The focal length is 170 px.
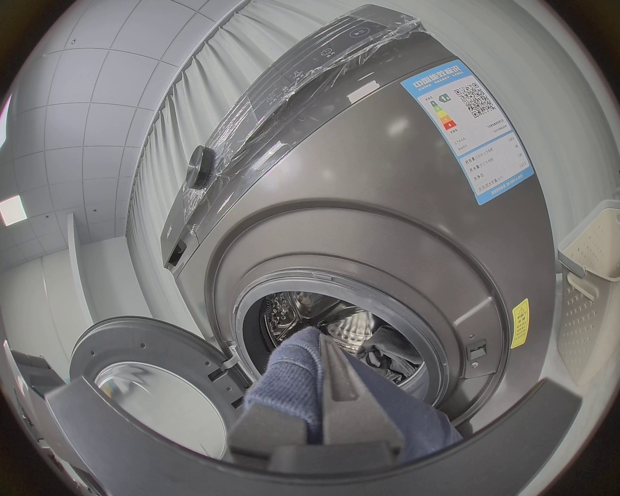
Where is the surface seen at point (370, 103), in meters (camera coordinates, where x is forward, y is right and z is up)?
(0.105, 0.049, 0.117)

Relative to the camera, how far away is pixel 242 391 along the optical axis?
253 mm

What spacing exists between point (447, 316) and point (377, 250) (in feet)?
0.305

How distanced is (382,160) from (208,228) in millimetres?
234

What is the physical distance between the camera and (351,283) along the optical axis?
153 millimetres

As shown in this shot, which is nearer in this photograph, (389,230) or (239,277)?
(389,230)

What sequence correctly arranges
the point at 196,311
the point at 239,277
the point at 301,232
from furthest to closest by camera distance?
the point at 196,311 → the point at 239,277 → the point at 301,232

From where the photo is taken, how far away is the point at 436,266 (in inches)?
4.63

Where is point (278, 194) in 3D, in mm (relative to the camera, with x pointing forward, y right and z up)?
(160, -31, 53)

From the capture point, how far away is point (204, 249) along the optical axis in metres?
0.241

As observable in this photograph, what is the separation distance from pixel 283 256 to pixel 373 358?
30.1 centimetres

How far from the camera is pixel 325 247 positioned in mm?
159

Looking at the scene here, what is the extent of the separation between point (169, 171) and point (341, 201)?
1.822 meters

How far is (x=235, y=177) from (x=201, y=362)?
12.70 inches

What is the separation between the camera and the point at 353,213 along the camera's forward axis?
13.7cm

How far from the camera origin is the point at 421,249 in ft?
0.394

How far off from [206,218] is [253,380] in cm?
33.4

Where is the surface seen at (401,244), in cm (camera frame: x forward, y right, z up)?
(12.7, 7.5, 0.3)

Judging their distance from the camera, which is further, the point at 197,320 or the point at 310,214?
the point at 197,320

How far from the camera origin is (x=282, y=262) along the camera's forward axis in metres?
0.188

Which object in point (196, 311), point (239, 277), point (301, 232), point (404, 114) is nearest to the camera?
point (404, 114)

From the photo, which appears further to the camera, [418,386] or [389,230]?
[418,386]

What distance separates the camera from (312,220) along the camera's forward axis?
156 millimetres
